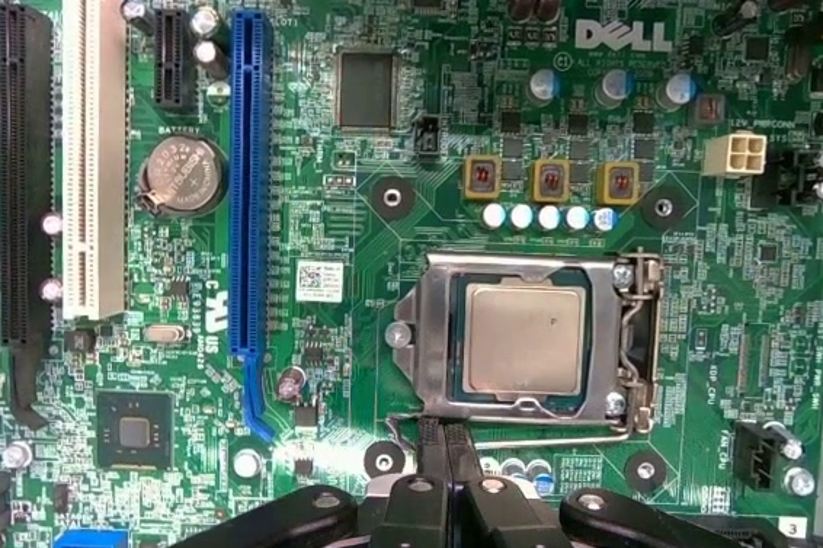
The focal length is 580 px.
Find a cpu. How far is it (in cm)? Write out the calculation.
Position in the image: (524, 342)
Edges: (466, 339), (582, 344)
Size in the image = √((582 - 466)² + (344 - 339)²) = 116 px
True size ≈ 3.2 cm
Depth = focal length × true size / size in the image = 580 × 3.2 / 116 = 16.0 cm
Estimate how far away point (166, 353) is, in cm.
16.3
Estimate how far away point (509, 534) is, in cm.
9.4
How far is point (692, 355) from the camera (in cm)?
16.2
